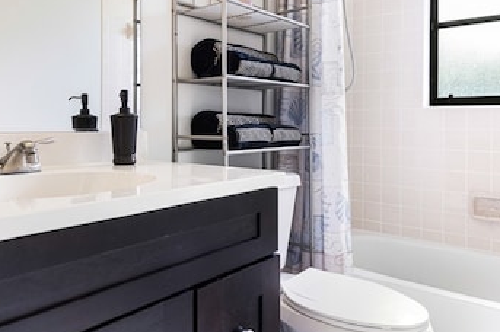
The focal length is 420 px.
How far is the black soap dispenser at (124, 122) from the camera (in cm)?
127.4
